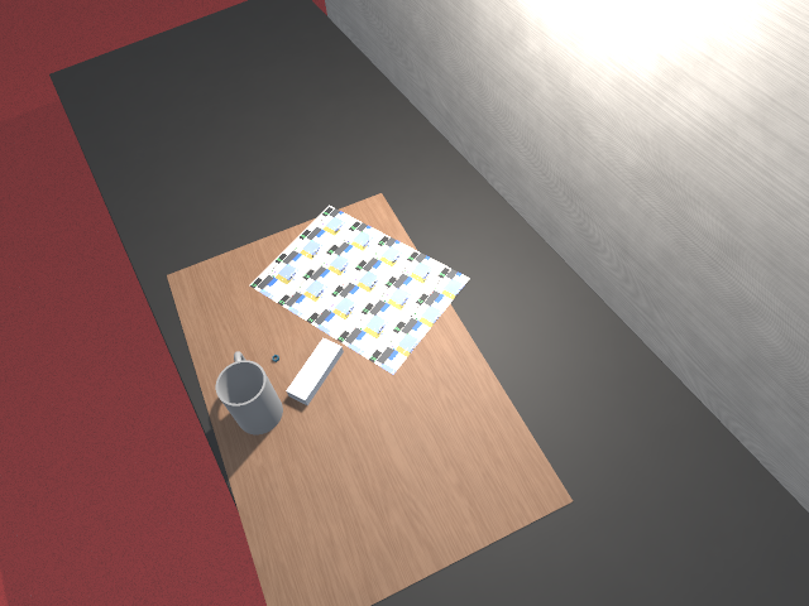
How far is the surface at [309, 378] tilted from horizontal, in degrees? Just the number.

1

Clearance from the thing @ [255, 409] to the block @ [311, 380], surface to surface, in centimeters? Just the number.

1.3

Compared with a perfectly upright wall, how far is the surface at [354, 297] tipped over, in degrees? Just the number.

90

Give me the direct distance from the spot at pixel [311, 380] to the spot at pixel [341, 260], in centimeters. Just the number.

23.4

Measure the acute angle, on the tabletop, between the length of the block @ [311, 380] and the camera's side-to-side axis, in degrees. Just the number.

61

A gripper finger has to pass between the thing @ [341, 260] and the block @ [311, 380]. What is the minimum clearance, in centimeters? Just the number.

1.1

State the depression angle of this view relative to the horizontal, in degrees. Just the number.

56

